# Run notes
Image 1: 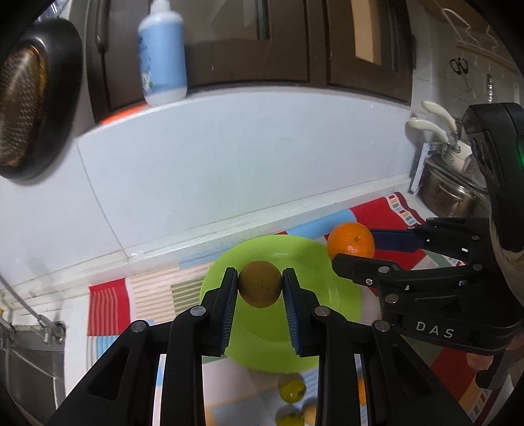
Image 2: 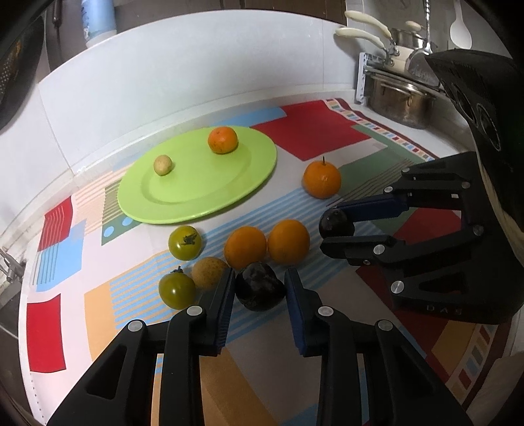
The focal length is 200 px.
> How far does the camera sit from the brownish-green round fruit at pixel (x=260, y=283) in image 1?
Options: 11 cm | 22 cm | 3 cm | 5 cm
11 cm
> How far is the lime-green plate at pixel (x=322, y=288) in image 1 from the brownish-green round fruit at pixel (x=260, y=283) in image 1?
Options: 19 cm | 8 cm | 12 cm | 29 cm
19 cm
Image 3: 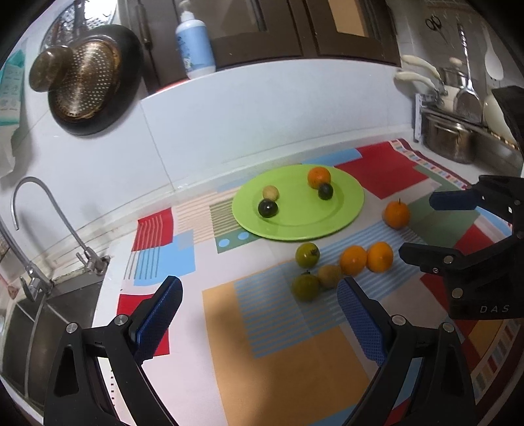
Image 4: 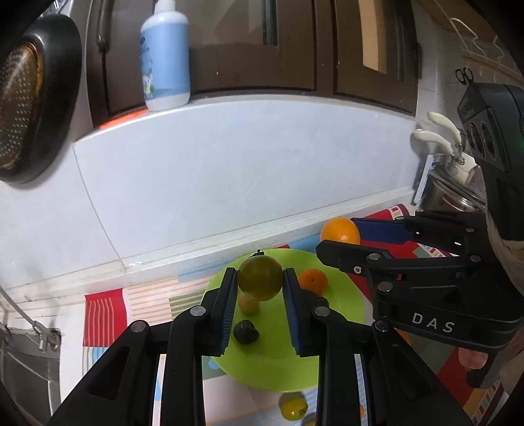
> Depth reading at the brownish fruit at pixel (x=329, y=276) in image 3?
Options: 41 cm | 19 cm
19 cm
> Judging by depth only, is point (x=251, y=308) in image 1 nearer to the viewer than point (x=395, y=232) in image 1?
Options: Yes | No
No
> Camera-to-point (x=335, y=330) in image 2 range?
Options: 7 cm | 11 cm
7 cm
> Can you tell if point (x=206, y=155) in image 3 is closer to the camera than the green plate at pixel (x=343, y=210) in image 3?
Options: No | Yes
No
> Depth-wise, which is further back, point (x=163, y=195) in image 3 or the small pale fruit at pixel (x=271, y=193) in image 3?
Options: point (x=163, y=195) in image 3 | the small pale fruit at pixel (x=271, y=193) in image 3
point (x=163, y=195) in image 3
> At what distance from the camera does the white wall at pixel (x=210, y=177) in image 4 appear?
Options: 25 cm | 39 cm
25 cm
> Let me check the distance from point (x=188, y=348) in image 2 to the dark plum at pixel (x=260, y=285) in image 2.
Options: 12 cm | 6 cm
6 cm
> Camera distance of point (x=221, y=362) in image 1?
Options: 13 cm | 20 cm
20 cm
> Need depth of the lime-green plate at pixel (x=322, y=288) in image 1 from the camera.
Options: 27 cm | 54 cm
27 cm
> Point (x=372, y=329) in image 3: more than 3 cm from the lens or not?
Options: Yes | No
Yes
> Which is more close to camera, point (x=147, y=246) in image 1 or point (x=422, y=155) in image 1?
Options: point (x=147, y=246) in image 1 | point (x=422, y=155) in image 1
point (x=147, y=246) in image 1
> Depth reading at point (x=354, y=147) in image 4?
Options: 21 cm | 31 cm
31 cm
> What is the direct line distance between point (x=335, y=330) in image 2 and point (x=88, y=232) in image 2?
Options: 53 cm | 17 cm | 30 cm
30 cm
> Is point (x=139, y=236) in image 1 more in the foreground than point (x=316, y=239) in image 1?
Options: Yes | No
Yes
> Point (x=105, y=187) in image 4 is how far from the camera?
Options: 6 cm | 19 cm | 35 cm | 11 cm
19 cm
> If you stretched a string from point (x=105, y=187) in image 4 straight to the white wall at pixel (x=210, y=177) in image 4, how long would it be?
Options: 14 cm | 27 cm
14 cm
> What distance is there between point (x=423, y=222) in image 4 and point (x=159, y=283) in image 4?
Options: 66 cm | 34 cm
34 cm
